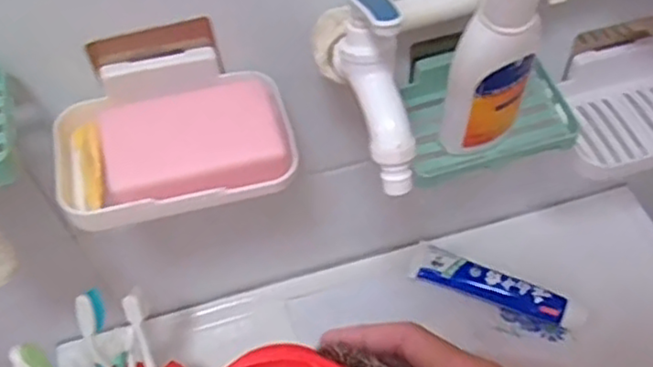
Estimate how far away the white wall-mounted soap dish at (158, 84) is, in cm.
41.0
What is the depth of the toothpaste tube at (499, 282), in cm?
65.8
